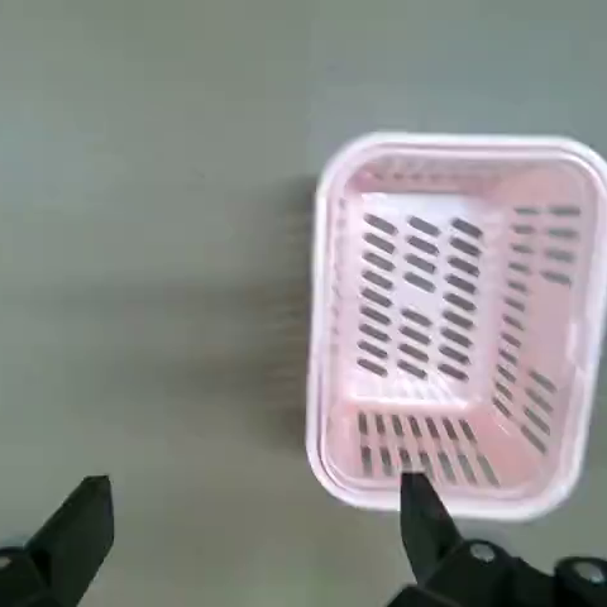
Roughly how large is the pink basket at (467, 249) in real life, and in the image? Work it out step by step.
True size ≈ 27.3 cm
Opposite edges: (456, 514), (472, 136)
Size in the image = √((472 - 456)² + (514 - 136)²) = 378 px
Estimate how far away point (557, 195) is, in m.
0.367
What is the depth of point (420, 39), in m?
0.448
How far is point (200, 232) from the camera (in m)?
0.500
